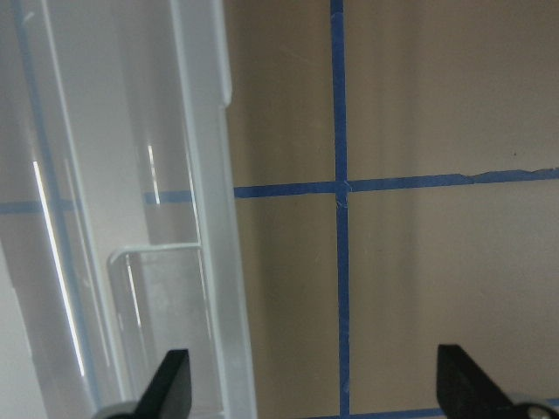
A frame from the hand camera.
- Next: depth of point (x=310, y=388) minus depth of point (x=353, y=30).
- 3.2 inches
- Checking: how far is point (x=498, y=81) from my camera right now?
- 13.0 inches
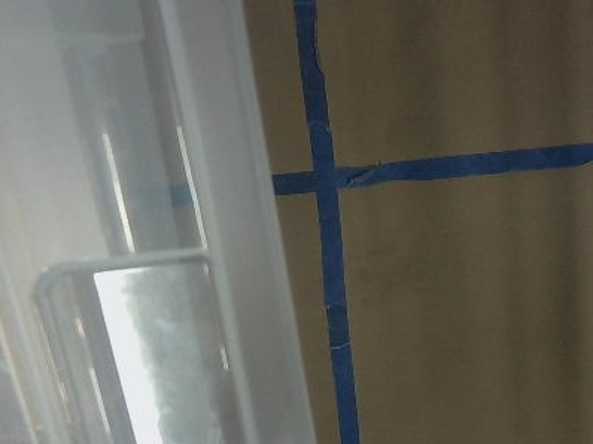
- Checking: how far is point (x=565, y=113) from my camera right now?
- 12.1 inches
